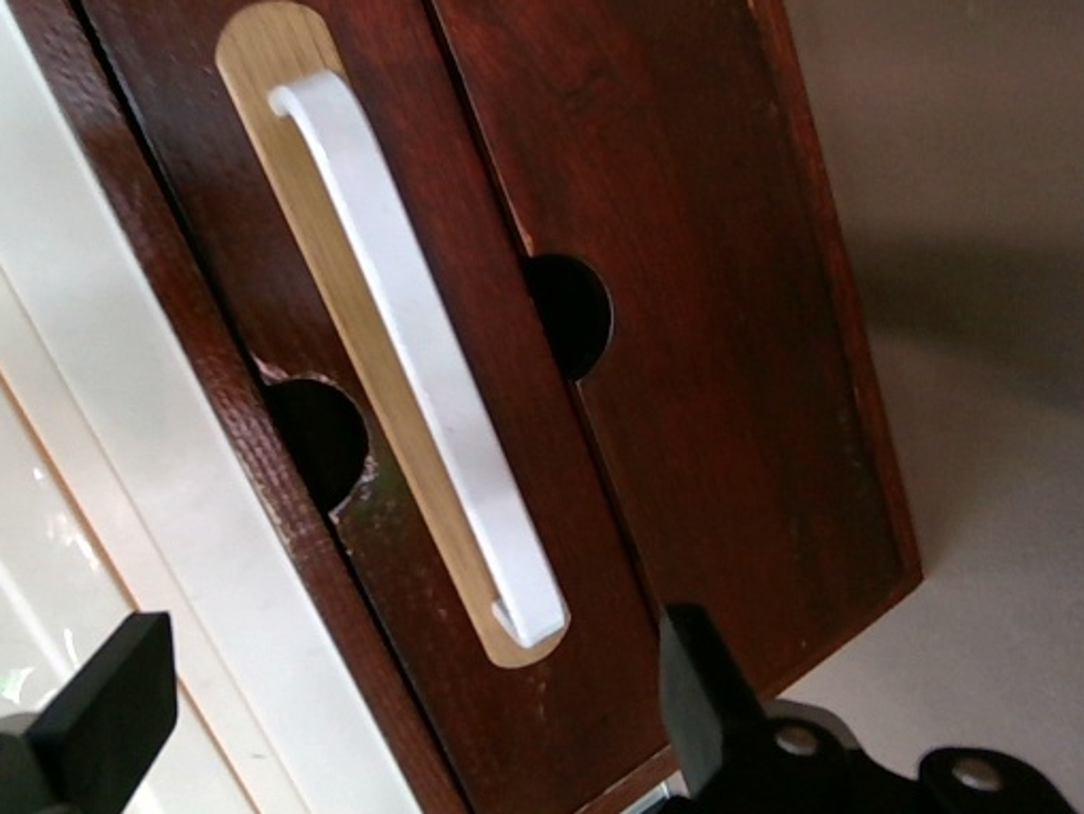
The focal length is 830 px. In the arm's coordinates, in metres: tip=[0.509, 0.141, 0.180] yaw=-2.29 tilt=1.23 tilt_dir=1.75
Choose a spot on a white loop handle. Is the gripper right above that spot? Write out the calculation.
White loop handle: pixel (414, 354)
Going straight down, the gripper lands at: (1048, 209)
Error right in the image ~ -0.049 m
Error up in the image ~ -0.007 m
Image right, in the arm's axes = (cos(yaw), sin(yaw)) = (cos(-2.29), sin(-2.29)) = (-0.659, -0.752)
Image up, in the arm's axes = (-sin(yaw), cos(yaw)) = (0.752, -0.659)
Move = error right * image right + error up * image up = -0.049 * (-0.659, -0.752) + (-0.007) * (0.752, -0.659) = (0.027, 0.041) m
Goal = tip + move = (0.509, 0.141) + (0.027, 0.041) = (0.536, 0.182) m
Length of the move = sqrt(0.027**2 + 0.041**2) = 0.049 m
Lined up (within 0.02 m)? 0.049 >= 0.02, so no
